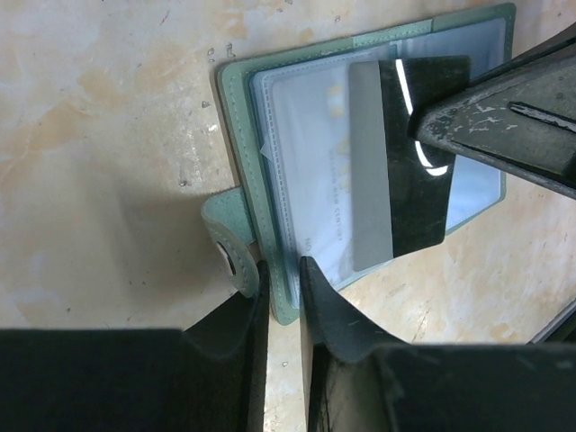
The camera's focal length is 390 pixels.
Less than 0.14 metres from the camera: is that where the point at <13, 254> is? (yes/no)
yes
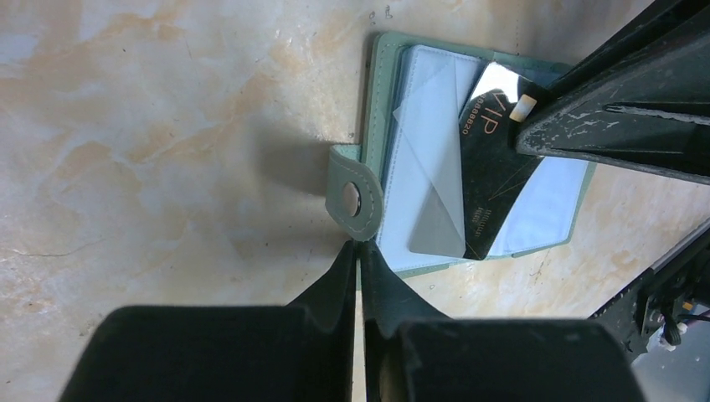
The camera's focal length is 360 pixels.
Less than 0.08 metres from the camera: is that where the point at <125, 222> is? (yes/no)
no
